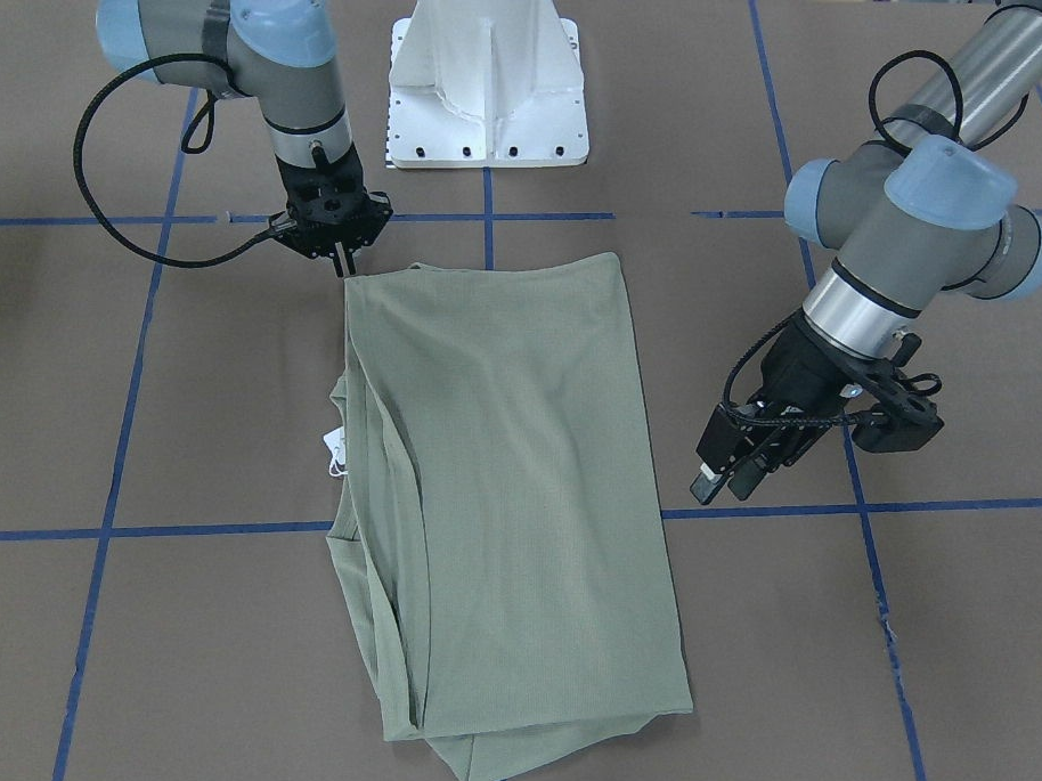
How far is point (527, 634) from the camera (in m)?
0.778
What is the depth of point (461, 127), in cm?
103.8
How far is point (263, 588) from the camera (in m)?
0.790
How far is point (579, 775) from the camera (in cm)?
73.0
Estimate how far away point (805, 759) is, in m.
0.750
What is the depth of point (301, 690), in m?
0.756
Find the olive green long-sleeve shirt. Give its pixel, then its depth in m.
(498, 533), 0.818 m
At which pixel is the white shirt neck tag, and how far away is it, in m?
(335, 440), 0.858 m
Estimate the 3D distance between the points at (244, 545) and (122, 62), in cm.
45.8
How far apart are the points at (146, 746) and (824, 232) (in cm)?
77.9
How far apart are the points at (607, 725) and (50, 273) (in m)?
0.817
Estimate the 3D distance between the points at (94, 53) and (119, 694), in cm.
86.3
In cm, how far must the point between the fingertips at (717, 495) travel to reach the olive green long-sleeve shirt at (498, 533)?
23.6
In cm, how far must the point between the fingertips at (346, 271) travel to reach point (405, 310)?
8.4
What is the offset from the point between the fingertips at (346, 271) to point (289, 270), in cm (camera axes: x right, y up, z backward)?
-7.9, 0.9, -3.9
